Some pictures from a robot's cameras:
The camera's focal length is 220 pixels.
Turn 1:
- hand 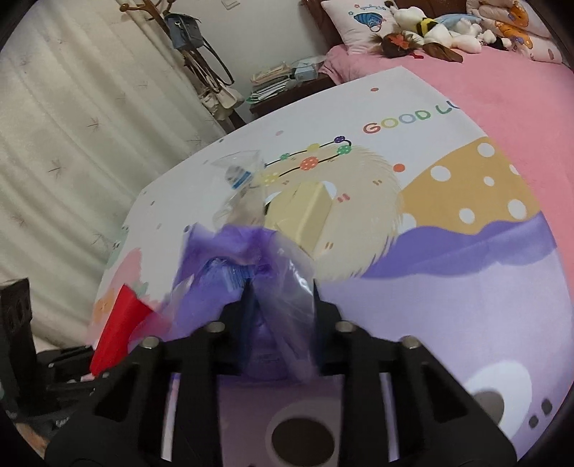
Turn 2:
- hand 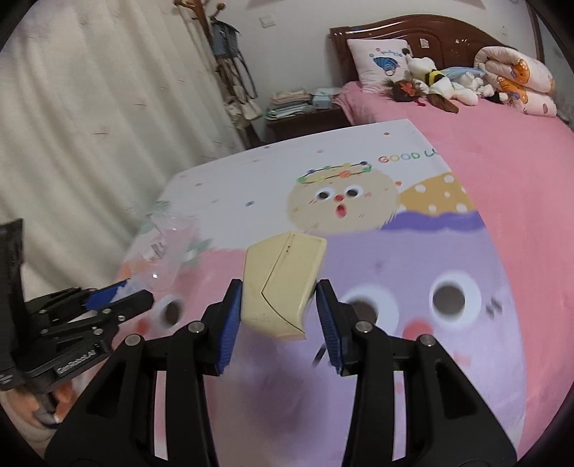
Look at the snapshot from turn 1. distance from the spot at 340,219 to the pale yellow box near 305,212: 1 inch.
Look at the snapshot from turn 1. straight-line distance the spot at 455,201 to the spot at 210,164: 13 inches.
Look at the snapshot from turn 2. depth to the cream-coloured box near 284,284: 5 inches.
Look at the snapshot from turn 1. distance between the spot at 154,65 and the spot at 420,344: 45 inches.
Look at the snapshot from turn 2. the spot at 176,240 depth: 15 inches.
